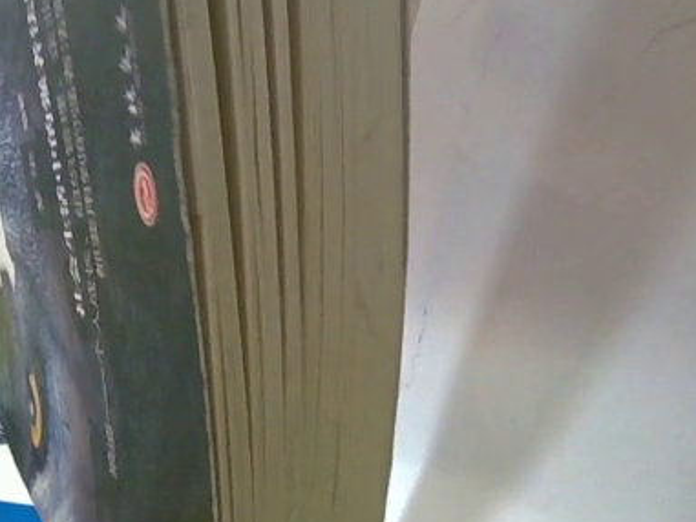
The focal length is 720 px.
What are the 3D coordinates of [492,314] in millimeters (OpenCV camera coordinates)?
(108, 41, 539)

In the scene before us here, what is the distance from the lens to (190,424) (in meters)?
0.071

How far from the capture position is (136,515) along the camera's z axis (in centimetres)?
9.3

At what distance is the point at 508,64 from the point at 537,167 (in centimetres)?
13.0

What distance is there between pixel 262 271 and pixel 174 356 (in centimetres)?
1.4

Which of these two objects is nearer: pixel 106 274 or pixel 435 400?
pixel 106 274

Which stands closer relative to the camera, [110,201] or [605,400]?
[110,201]

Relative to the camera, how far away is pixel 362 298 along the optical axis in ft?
0.237

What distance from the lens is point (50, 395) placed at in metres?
0.134

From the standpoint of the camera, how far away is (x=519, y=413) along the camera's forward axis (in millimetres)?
475

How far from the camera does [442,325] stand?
60.0cm

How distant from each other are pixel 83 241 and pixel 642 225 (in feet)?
1.286

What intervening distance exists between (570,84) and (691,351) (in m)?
0.243

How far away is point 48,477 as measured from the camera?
5.86 inches

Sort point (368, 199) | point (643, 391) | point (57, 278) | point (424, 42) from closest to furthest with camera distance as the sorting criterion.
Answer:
point (368, 199) → point (57, 278) → point (643, 391) → point (424, 42)

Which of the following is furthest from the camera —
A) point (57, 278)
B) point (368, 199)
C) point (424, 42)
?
point (424, 42)

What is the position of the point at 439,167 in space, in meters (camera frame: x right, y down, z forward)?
(0.087, -0.089, 0.693)

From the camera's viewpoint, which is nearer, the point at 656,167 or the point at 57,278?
the point at 57,278

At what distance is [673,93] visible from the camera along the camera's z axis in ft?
1.421

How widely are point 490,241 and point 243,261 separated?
52.3 centimetres

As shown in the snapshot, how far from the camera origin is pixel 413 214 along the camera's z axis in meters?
0.715

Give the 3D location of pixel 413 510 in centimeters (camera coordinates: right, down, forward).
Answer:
(5.2, 19.9, 56.0)
